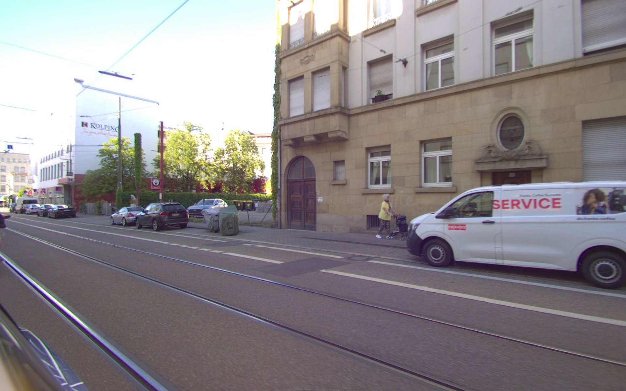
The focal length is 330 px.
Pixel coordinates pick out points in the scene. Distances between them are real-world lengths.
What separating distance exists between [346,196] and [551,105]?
25.6 ft

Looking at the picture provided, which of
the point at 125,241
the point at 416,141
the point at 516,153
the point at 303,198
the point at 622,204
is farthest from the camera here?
the point at 303,198

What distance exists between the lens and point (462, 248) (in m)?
7.50

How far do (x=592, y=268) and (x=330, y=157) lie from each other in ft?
34.2

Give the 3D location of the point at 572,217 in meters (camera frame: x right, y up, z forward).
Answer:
(5.05, -0.43, 6.22)

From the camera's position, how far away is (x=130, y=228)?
21095mm

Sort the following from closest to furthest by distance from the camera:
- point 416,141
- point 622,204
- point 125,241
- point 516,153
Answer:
point 622,204
point 516,153
point 416,141
point 125,241

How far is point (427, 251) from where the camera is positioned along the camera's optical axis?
8.08 meters

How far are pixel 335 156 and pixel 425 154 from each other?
13.4 feet

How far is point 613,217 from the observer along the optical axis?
5845 millimetres

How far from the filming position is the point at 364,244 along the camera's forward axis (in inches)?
449

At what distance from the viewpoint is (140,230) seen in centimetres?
1989

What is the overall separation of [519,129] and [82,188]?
4646 cm

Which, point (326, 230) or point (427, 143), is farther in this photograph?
point (326, 230)

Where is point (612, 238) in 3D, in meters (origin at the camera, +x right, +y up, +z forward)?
(5.48, -0.76, 5.85)

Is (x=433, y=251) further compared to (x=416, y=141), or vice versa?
(x=416, y=141)

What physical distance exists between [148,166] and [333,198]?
44980mm

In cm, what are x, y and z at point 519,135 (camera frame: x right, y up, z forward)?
(680, 183, 1045)

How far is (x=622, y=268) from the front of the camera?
583 centimetres

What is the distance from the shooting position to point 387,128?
13168 mm

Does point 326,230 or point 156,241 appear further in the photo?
point 326,230

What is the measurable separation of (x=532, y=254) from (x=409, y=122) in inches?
279

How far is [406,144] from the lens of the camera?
1264 centimetres
